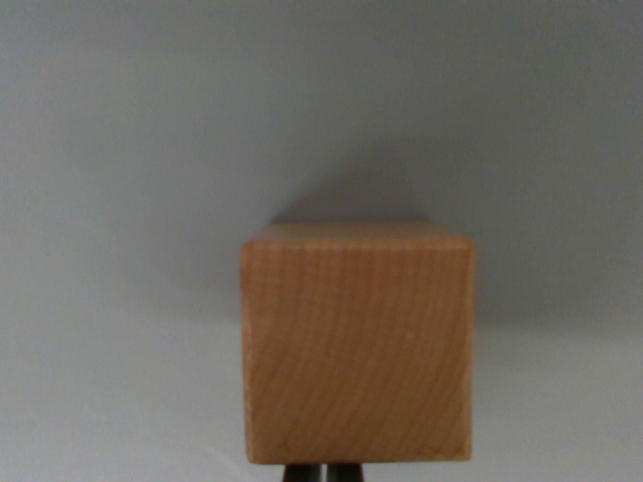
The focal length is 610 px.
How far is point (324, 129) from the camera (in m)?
0.154
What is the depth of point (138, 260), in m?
0.159
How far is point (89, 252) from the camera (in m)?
0.158
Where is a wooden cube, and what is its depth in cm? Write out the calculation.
Pixel: (358, 308)
Endpoints: (243, 343), (471, 341)
Span in the image = sqrt((471 - 243)**2 + (343 - 341)**2) = 228 px
True span ~ 4.2 cm
Depth = focal length * true span / span in the image = 610 * 4.2 / 228 = 11.2 cm
